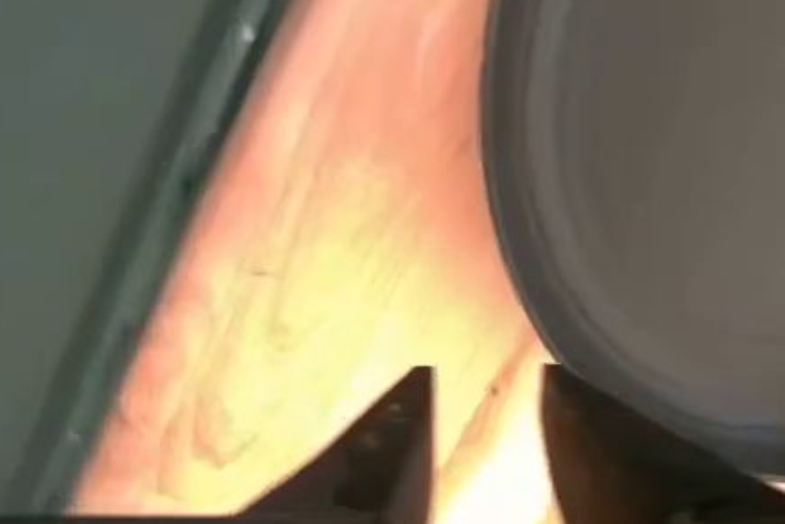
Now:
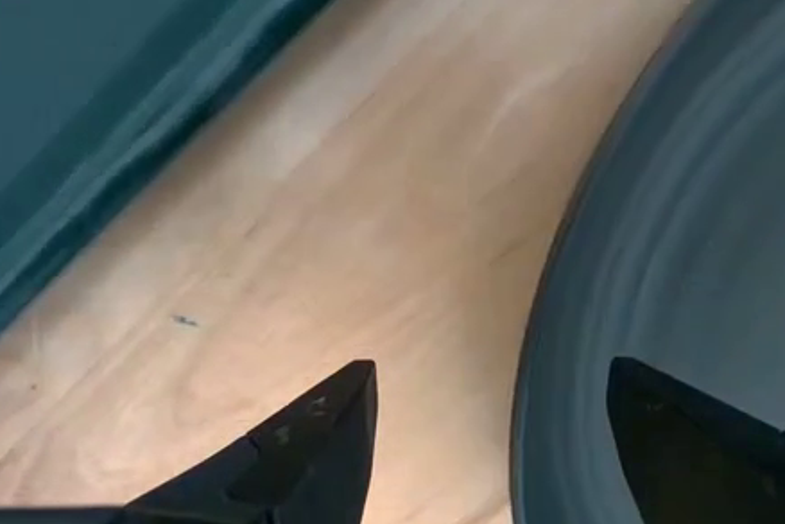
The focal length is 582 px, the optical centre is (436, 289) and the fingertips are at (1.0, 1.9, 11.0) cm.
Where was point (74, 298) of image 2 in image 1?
[183, 286]
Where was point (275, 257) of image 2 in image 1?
[306, 205]
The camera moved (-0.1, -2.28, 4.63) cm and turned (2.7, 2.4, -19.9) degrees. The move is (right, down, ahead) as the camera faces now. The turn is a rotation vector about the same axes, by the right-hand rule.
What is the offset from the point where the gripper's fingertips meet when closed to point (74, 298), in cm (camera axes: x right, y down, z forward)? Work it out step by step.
Match in image 1: (183, 286)
Lens distortion: small
With the camera's turn undone = (183, 286) rotated by (-2.7, -2.4, 19.9) degrees = (166, 221)
Shift in x = 166 − 74 = 92 px
Pixels from centre = 166 − 436 = -270 px
Depth = (focal length × move right − pixels from centre × move ahead) ÷ shift = (582 × (-0.1) − (-270) × 4.63) ÷ 92 = (-58.2 − (-1250.1)) ÷ 92 = 1191.9 ÷ 92 = 13.0 cm
Right of the camera = (x − centre x) × depth ÷ focal length = (74 − 436) × 13.0 ÷ 582 = -8.1 cm
Down from the camera = (y − centre y) × depth ÷ focal length = (298 − 289) × 13.0 ÷ 582 = 0.2 cm
From the fingertips = (right, down, depth) − fingertips = (-8.1, 0.2, 13.0) − (1.0, 1.9, 11.0) = (-9.1, -1.7, 2.0) cm
Between the fingers? no
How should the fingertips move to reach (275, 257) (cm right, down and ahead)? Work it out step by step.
Match in image 1: (306, 205)
Lens distortion: small
With the camera's turn undone = (306, 205) rotated by (-2.7, -2.4, 19.9) degrees = (314, 188)
Shift in y = 188 − 257 = -69 px
Pixels from centre = 188 − 289 = -101 px
Depth = (focal length × move down − pixels from centre × move ahead) ÷ shift = (582 × (-2.28) − (-101) × 4.63) ÷ (-69) = (-1326.96 − (-467.63)) ÷ (-69) = -859.33 ÷ (-69) = 12.5 cm
Right of the camera = (x − centre x) × depth ÷ focal length = (275 − 436) × 12.5 ÷ 582 = -3.5 cm
Down from the camera = (y − centre y) × depth ÷ focal length = (257 − 289) × 12.5 ÷ 582 = -0.7 cm
From the fingertips = (right, down, depth) − fingertips = (-3.5, -0.7, 12.5) − (1.0, 1.9, 11.0) = (-4.5, -2.6, 1.5) cm
Between the fingers? no
